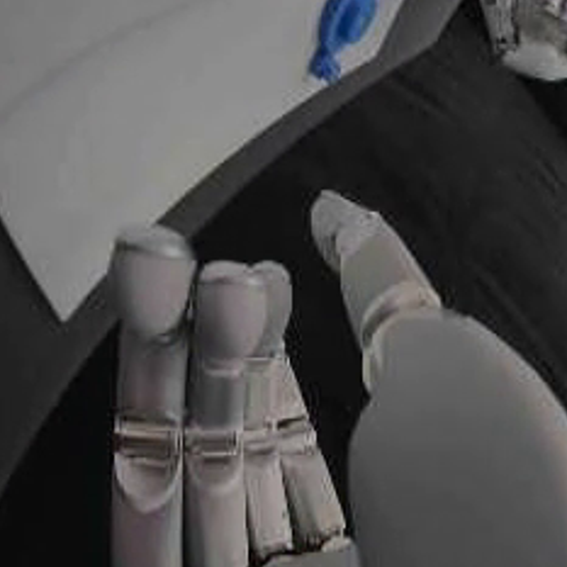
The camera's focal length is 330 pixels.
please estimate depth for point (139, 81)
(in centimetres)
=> 13.1 centimeters
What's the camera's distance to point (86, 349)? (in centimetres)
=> 20.9 centimeters
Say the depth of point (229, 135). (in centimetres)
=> 21.7 centimeters
